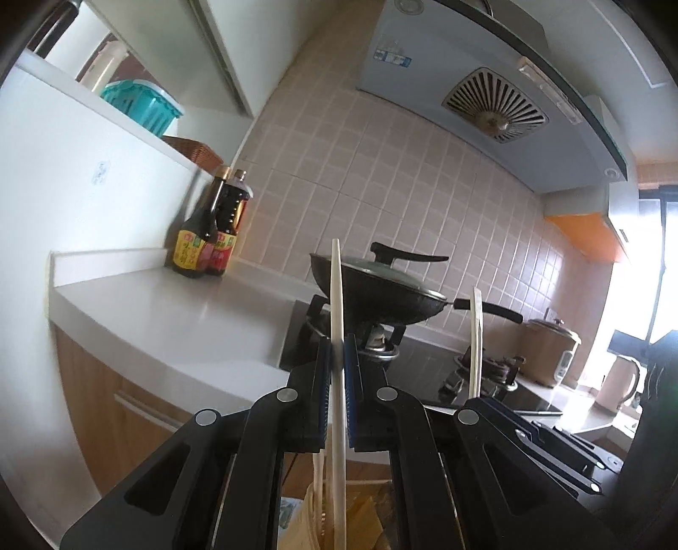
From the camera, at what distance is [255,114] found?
682 mm

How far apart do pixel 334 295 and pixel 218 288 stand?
0.482m

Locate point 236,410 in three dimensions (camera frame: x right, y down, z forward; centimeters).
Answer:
(-10.2, 12.9, 22.2)

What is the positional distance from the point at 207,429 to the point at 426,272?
0.859m

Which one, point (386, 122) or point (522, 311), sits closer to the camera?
point (386, 122)

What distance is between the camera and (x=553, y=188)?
0.752 meters

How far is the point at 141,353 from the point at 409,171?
0.860 meters

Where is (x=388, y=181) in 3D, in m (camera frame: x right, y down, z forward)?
(0.161, -0.324, 0.795)

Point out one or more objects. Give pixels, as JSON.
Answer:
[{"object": "single chopstick", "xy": [336, 339]}]

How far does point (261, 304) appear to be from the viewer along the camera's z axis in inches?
21.78

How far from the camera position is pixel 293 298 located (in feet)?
2.406

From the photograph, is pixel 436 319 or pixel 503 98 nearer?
pixel 503 98

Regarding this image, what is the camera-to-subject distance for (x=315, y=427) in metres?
0.069

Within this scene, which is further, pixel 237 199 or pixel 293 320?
pixel 237 199

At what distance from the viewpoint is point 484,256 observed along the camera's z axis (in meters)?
0.868

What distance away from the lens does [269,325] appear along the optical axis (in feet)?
1.487

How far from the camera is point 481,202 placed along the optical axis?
839 millimetres

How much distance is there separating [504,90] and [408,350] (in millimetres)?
790
